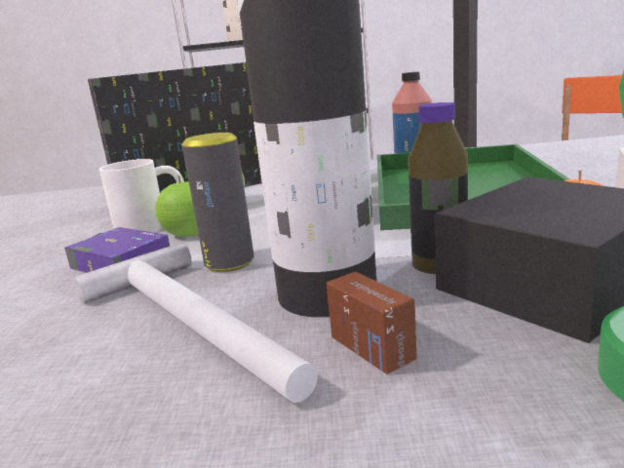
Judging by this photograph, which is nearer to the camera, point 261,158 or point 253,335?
point 253,335

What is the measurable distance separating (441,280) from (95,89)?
55.8 cm

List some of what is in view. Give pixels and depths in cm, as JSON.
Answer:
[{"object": "hammer", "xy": [202, 318], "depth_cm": 38.0}]

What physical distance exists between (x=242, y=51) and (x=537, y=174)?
329.8 cm

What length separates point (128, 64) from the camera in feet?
11.775

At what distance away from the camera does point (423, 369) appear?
1.085 ft

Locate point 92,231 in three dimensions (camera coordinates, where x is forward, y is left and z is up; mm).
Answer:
(703, 304, 3)

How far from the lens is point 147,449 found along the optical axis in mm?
285

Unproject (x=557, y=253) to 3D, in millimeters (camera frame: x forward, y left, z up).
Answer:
(338, -163, -13)

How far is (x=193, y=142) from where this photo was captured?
47.5cm

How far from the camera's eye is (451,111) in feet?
1.404

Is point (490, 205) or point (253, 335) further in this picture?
point (490, 205)

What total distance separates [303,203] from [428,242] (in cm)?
13.8

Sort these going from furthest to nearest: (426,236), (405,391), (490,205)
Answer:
(426,236) > (490,205) > (405,391)

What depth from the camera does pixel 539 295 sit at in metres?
0.357

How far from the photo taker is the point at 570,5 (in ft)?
12.677

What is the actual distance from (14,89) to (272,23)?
12.788 feet

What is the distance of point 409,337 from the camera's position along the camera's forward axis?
332mm
